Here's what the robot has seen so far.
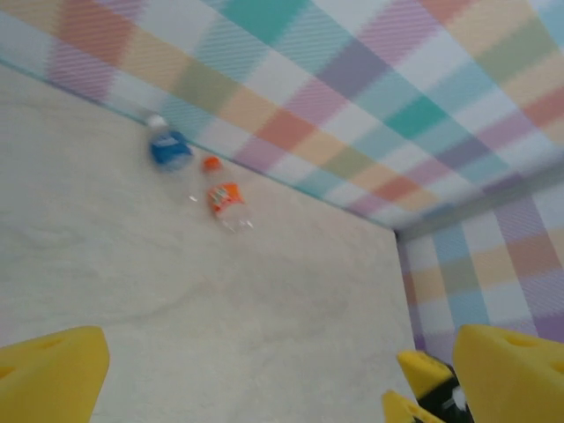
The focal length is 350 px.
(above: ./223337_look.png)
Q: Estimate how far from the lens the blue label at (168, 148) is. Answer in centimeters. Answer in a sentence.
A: The blue label at (168, 148) lies at roughly 57.1 cm from the camera.
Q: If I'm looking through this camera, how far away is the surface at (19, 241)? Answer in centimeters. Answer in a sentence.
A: From where the picture was taken, the surface at (19, 241) is about 43.9 cm away.
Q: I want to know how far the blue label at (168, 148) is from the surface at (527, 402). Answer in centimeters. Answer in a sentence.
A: The distance separating the blue label at (168, 148) and the surface at (527, 402) is roughly 57.1 cm.
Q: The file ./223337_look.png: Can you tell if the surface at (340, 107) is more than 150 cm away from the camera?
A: no
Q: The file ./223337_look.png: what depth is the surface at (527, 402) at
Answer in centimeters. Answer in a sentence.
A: The camera sees the surface at (527, 402) at a depth of 6.8 cm.
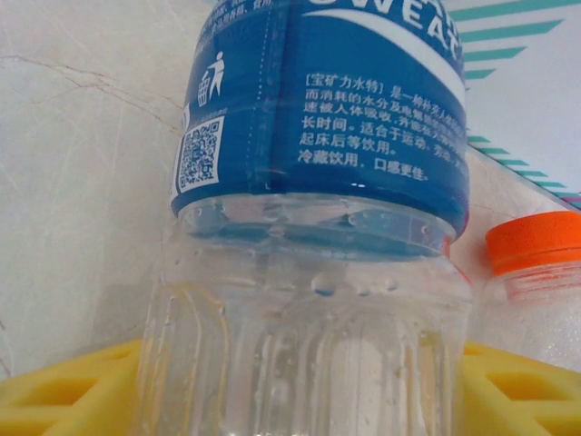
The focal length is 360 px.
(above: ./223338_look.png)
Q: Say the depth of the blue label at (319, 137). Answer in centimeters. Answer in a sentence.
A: The depth at the blue label at (319, 137) is 6.1 cm.
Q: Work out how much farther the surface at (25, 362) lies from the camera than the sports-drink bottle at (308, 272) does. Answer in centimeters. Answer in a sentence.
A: With the sports-drink bottle at (308, 272) set to zero depth, the surface at (25, 362) sits at 2.4 cm.
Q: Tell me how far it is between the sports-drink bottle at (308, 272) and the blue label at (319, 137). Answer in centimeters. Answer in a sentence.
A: From the sports-drink bottle at (308, 272) to the blue label at (319, 137) it is 2.3 cm.
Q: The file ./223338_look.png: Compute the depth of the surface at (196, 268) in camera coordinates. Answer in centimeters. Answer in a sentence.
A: The picture puts the surface at (196, 268) at a depth of 6.6 cm.
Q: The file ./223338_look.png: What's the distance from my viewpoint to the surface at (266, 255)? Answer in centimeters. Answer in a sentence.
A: The camera sees the surface at (266, 255) at a depth of 6.3 cm.
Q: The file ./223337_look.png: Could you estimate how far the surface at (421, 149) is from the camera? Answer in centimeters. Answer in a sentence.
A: In camera coordinates, the surface at (421, 149) has a depth of 72.9 cm.
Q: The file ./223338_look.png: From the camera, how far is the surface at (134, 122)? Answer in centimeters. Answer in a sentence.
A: From where the picture was taken, the surface at (134, 122) is about 10.7 cm away.
